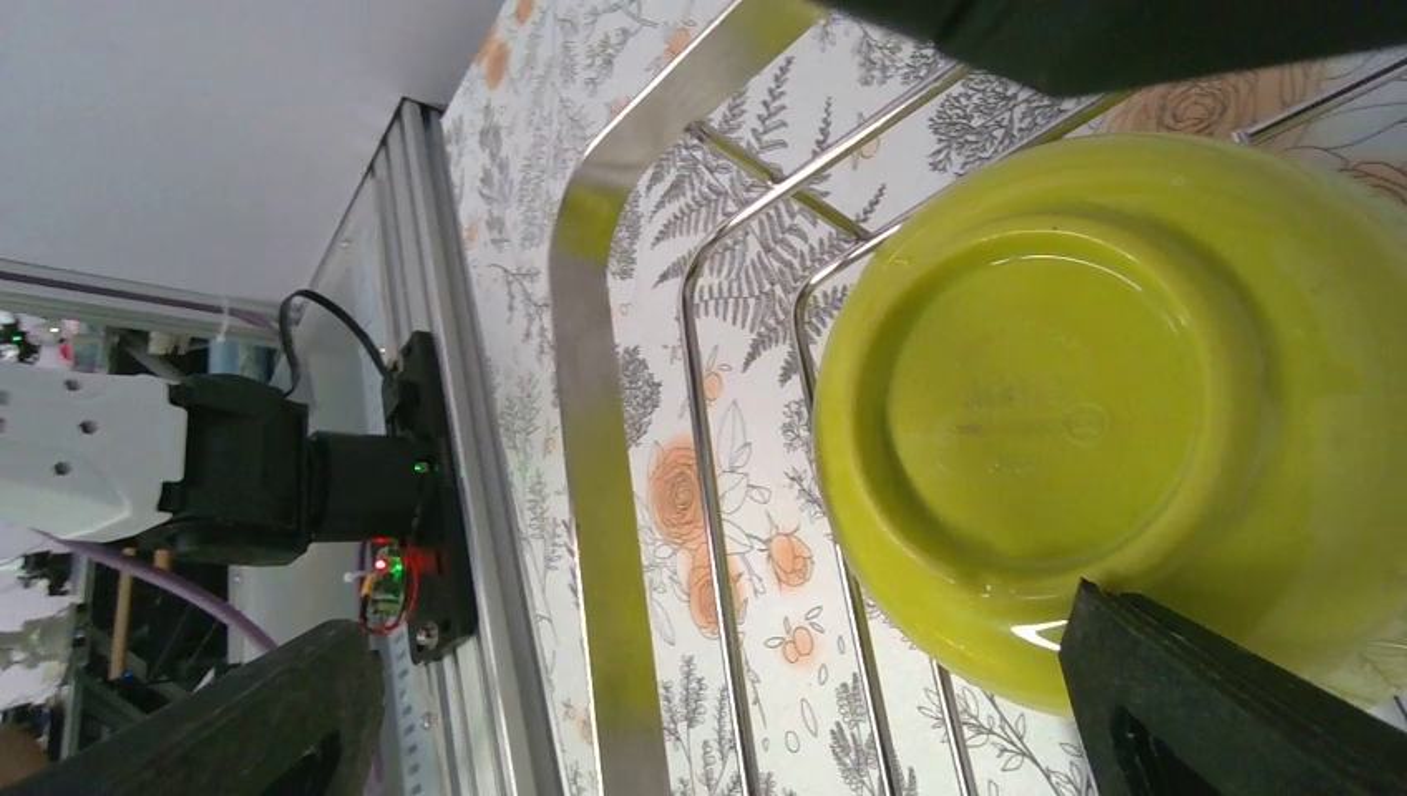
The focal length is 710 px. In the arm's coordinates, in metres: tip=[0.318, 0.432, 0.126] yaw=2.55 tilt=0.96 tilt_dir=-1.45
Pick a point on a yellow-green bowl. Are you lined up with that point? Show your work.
Yellow-green bowl: at (1110, 393)
Going straight down, the gripper lands at: (884, 635)
Error right in the image ≈ 0.040 m
Error up in the image ≈ 0.037 m
Image right, in the arm's axes = (cos(yaw), sin(yaw)) = (cos(2.55), sin(2.55)) = (-0.830, 0.558)
Image up, in the arm's axes = (-sin(yaw), cos(yaw)) = (-0.558, -0.830)
Move = error right * image right + error up * image up = 0.040 * (-0.830, 0.558) + 0.037 * (-0.558, -0.830) = (-0.054, -0.008) m
New position = tip + move = (0.318, 0.432) + (-0.054, -0.008) = (0.264, 0.424) m
Length of the move = sqrt((-0.054)^2 + (-0.008)^2) = 0.055 m
Lined up (within 0.02 m)? 0.055 >= 0.02, so no
